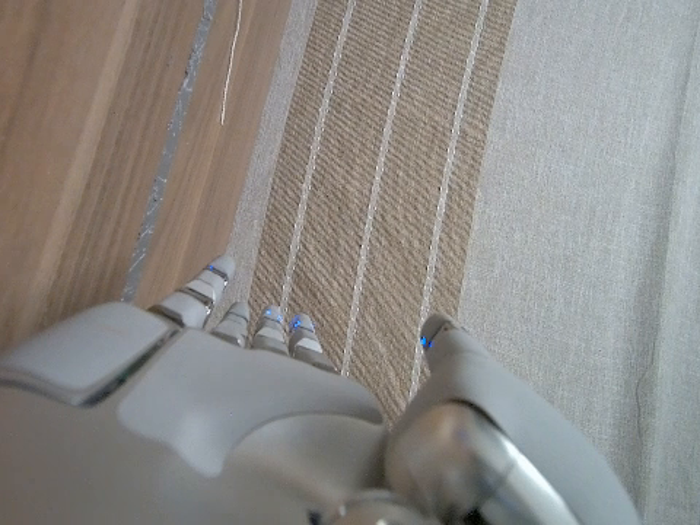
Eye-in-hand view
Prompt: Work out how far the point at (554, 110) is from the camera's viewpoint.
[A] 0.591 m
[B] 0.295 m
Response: A

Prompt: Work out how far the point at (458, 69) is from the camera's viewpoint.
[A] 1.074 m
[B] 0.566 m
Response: B

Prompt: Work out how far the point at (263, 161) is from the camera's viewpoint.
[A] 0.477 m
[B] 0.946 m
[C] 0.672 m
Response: A

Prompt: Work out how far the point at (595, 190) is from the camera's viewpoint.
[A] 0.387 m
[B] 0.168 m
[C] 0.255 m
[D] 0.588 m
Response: D

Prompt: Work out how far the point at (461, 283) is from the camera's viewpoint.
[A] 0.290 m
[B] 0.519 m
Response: B

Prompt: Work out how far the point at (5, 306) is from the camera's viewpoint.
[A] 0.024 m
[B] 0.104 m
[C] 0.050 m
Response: B

